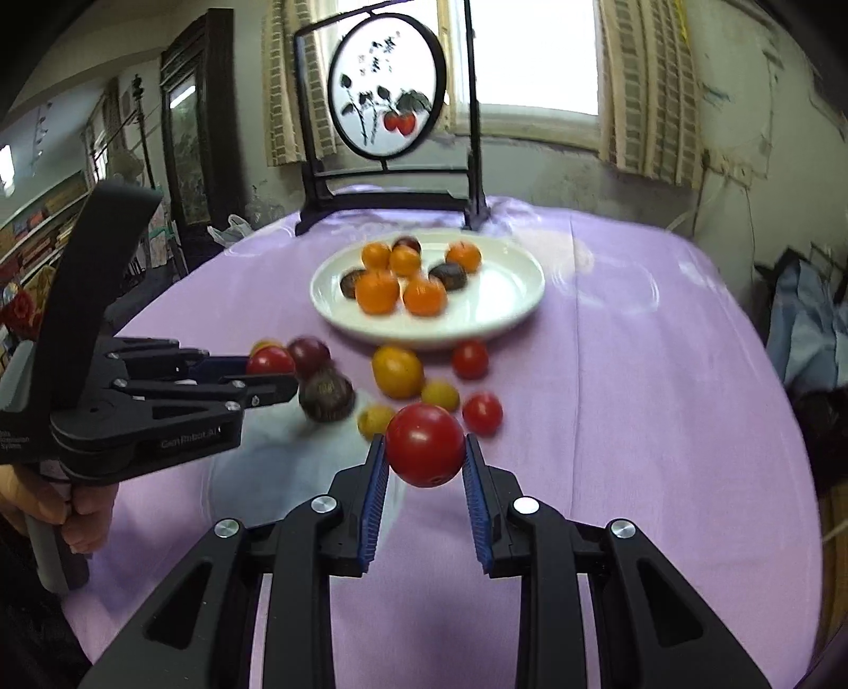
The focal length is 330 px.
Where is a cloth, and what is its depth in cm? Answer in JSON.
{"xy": [640, 391], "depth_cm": 23.6}
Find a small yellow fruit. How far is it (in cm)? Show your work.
Location: (437, 393)
Edge pixels: (424, 387), (460, 401)
Apparent span = √((460 - 424)² + (401 - 387)²) = 39 px
Actual span ≈ 2.8 cm
Distance from the camera = focal length · actual span / apparent span = 330 · 2.8 / 39 = 23.7 cm
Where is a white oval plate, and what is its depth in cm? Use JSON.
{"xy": [508, 285], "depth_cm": 36.4}
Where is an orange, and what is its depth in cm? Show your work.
Location: (378, 290)
Edge pixels: (355, 292), (399, 292)
Apparent span = 399 - 355 = 44 px
Actual span ≈ 4.5 cm
Distance from the camera = focal length · actual span / apparent span = 330 · 4.5 / 44 = 33.8 cm
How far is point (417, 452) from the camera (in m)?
0.104
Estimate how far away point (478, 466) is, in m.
0.095
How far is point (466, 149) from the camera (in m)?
0.981
